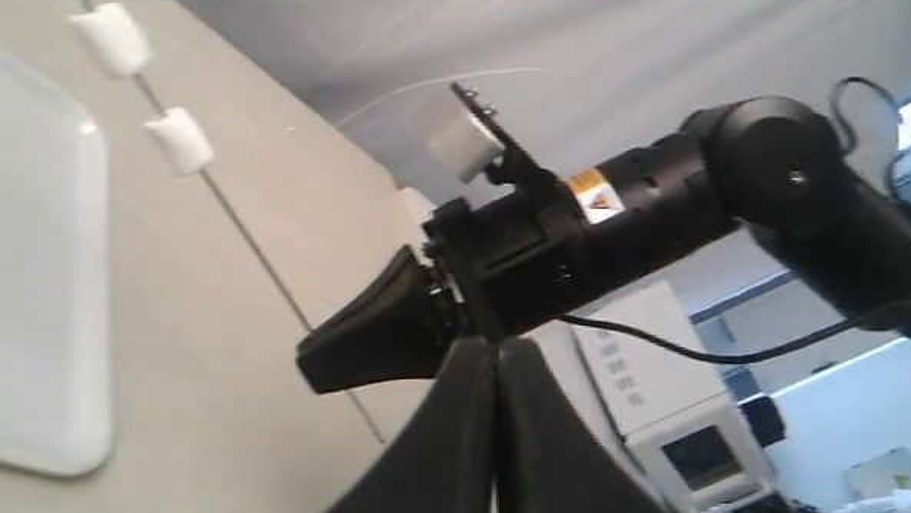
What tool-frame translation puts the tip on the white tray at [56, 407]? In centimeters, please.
Shift 21.3 cm left, 15.9 cm down and 21.1 cm forward.
